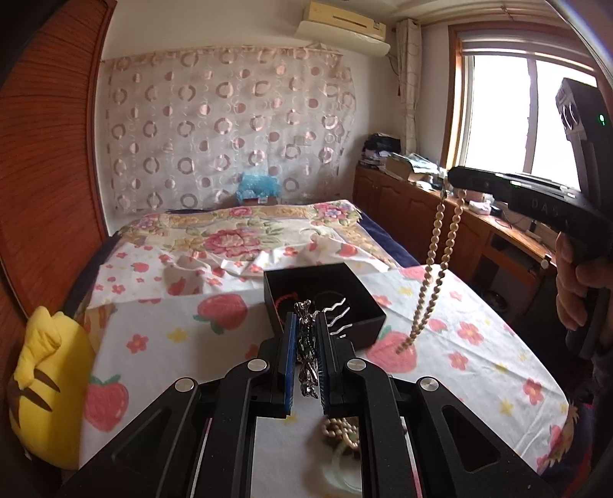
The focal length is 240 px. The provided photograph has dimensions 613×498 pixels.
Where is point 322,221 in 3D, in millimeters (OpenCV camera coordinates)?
(95, -228, 1363)

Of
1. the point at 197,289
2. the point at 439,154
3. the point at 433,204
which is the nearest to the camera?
the point at 197,289

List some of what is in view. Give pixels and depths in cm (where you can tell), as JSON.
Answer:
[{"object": "crystal hairpin", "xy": [306, 356], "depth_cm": 11.6}, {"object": "red bracelet", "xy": [282, 299]}, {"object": "bed", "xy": [172, 329], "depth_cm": 28.3}, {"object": "bead necklace", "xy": [429, 269]}]

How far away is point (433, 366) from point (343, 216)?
3.979 feet

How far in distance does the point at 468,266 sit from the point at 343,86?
184.0 cm

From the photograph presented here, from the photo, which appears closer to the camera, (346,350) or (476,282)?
(346,350)

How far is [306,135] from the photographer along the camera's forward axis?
1.888 m

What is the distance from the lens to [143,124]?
134.2 centimetres

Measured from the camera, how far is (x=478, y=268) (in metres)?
1.150

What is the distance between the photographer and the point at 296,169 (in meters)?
2.037

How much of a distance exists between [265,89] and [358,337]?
6.704 ft

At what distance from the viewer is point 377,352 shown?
284 mm

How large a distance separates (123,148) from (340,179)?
205.3cm

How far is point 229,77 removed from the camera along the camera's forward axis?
1413mm

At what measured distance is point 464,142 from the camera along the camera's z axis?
1.520 metres

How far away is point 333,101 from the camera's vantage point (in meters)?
1.773

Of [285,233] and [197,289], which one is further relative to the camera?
[285,233]

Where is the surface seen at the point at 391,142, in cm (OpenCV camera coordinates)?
(80.4, -111.3, 192.4)
